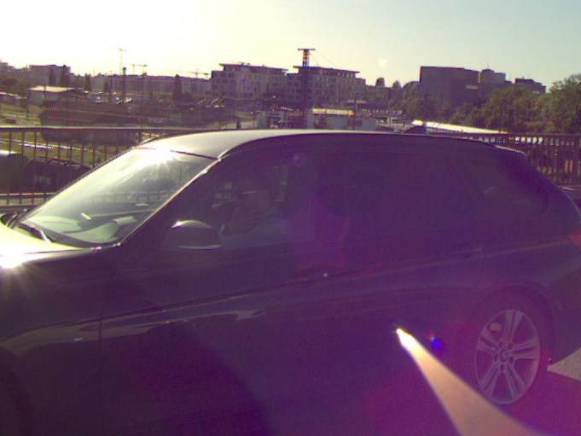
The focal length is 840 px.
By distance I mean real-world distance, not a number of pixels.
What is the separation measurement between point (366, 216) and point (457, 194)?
0.79 meters

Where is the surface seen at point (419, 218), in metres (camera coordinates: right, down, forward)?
(0.67, -0.01, 4.43)

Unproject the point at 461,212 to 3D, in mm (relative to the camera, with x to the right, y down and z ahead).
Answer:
(884, -36, 4378)

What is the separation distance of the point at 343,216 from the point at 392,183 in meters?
0.80

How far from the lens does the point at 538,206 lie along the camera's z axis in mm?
4696

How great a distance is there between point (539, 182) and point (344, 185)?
1.35m

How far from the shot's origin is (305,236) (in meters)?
3.82

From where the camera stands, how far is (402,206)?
4.47 m

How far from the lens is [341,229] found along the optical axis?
3.89m

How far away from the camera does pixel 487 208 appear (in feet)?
14.4

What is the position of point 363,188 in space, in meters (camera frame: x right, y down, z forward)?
(0.38, -0.15, 4.47)

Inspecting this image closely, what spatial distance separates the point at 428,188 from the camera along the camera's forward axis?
4.64 metres

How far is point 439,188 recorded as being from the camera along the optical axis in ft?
14.9

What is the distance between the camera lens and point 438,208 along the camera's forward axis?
4.47 metres

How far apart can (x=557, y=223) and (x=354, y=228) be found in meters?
1.44

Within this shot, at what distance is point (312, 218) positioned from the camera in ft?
13.0
